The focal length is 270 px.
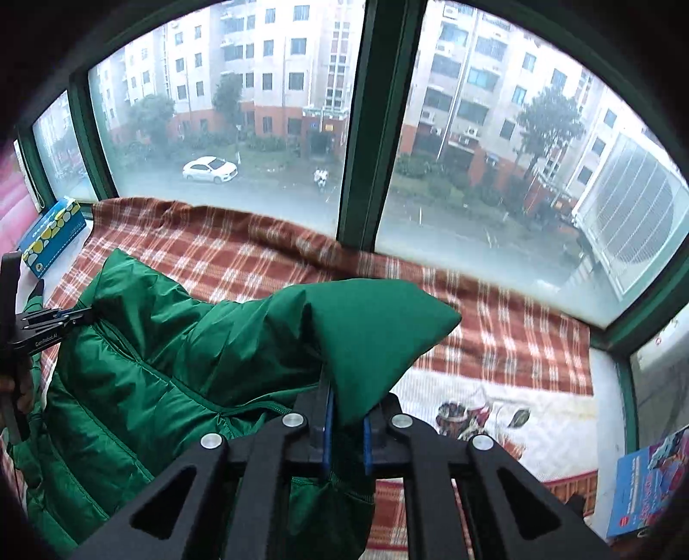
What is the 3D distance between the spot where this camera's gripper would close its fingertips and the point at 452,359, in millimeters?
240

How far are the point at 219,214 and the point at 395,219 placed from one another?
296 millimetres

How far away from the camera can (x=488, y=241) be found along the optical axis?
1.124ft

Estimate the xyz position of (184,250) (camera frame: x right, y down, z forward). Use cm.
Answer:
(-27.0, -7.7, 38.0)

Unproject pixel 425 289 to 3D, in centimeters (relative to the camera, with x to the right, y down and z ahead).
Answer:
(11.6, -1.1, 37.2)

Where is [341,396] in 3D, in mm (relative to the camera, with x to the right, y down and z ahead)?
(-2, 36, 91)

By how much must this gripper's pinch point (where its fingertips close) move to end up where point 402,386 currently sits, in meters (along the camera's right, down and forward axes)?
(0.066, 0.069, 0.164)

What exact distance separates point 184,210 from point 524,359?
625 millimetres

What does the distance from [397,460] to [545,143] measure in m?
0.348

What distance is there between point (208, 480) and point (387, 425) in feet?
0.184

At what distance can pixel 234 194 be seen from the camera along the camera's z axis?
0.394m

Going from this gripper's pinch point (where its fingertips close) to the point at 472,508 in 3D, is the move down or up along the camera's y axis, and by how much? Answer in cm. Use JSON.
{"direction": "down", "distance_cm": 2.0}

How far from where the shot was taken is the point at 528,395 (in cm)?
29.2

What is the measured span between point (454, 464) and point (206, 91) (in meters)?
0.453

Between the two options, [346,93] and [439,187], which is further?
[439,187]

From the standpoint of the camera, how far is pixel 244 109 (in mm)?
274

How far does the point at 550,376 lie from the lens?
0.311 metres

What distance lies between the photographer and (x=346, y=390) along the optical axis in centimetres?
9.1

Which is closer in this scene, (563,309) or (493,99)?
(493,99)

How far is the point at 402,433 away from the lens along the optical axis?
0.232ft

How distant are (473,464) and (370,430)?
0.034 metres

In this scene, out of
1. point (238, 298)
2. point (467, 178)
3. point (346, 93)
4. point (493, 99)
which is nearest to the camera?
point (493, 99)

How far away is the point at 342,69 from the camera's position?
215 millimetres

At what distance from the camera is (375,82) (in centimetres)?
19.8

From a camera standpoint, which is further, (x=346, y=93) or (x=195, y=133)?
(x=195, y=133)

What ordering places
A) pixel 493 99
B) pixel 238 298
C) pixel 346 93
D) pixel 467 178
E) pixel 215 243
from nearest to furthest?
pixel 493 99 < pixel 346 93 < pixel 467 178 < pixel 238 298 < pixel 215 243

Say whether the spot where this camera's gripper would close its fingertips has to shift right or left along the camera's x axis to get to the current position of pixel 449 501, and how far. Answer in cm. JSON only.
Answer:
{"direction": "right", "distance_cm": 2.2}
